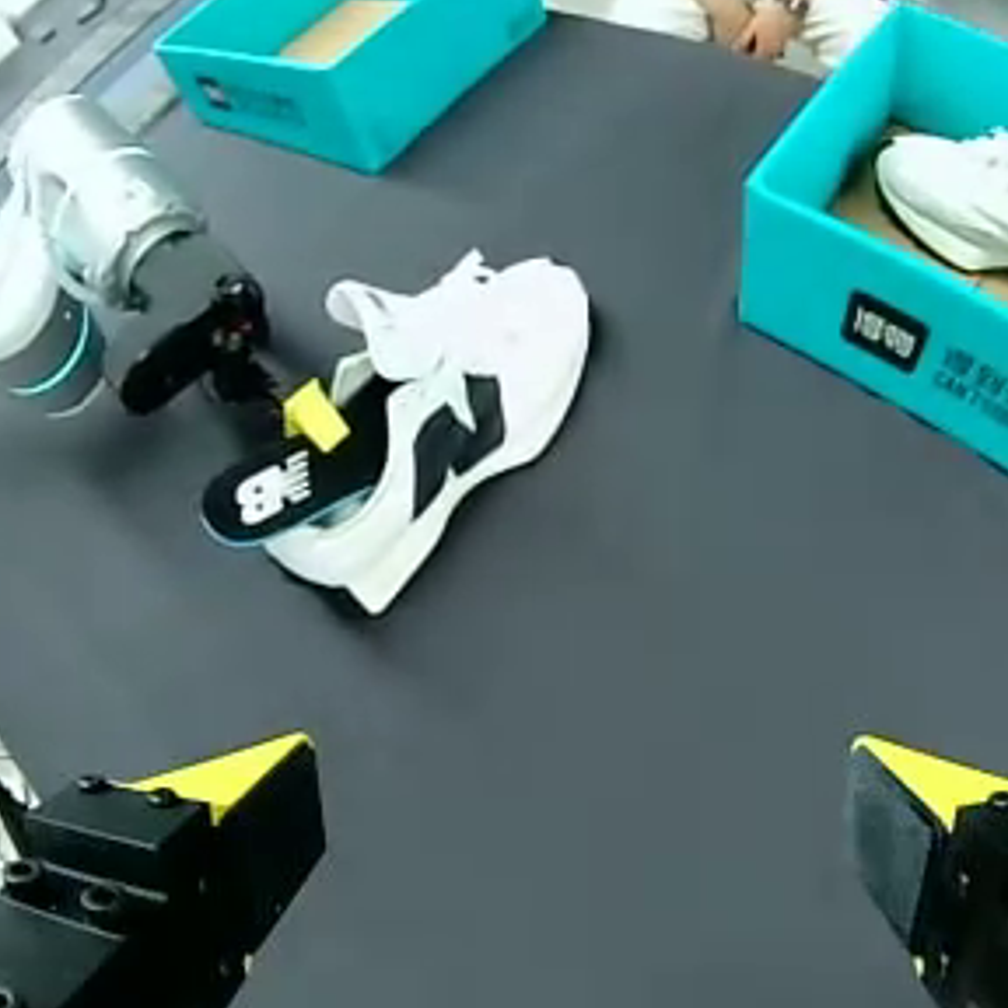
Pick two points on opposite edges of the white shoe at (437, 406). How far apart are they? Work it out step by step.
Actual size ≈ 24.9 cm
Edges: (387, 607), (475, 257)
Apparent size = √((475 − 387)² + (607 − 257)²) = 361 px
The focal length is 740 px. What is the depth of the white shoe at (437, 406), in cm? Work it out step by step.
Distance from the camera = focal length × actual size / apparent size = 740 × 24.9 / 361 = 51.0 cm
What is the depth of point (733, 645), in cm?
44.6
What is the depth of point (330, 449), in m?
0.427
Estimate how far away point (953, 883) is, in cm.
7.9
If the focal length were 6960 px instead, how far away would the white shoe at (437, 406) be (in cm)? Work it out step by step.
Distance from the camera = focal length × actual size / apparent size = 6960 × 24.9 / 361 = 480.1 cm
